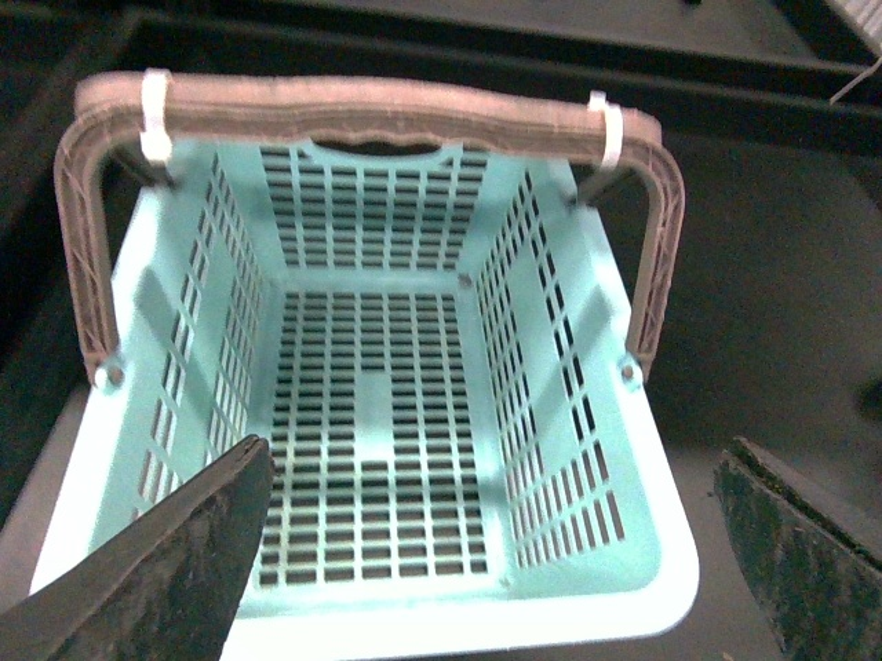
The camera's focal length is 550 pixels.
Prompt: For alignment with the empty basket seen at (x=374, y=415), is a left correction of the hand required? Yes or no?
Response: Yes

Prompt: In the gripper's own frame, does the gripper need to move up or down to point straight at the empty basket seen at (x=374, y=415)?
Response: Down

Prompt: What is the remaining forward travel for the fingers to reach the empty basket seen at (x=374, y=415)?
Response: 303 mm

